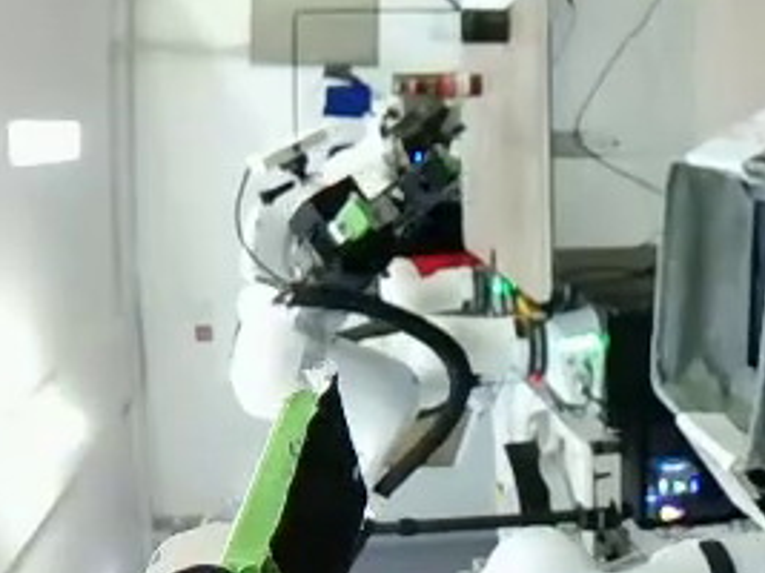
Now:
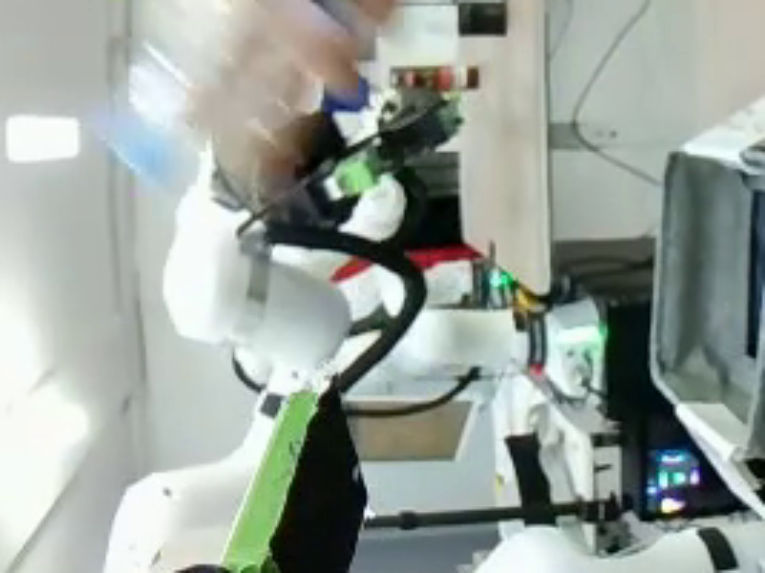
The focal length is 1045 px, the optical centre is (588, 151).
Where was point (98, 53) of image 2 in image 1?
[100, 56]
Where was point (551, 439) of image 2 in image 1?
[551, 447]
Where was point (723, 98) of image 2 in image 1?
[725, 108]
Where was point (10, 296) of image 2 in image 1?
[11, 299]
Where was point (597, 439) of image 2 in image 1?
[597, 447]
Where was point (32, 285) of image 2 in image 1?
[33, 288]
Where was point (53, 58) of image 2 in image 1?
[55, 62]
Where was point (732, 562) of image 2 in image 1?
out of view
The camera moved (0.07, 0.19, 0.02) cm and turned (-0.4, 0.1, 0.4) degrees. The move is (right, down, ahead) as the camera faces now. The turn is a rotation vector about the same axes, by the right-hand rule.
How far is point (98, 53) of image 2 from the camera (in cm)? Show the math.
Match in image 1: (100, 56)
Lens distortion: too large to triangulate
Depth by eye ≈ 508.2 cm
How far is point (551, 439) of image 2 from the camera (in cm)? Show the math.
Match in image 1: (551, 447)
Lens distortion: too large to triangulate
Depth by eye ≈ 209.3 cm
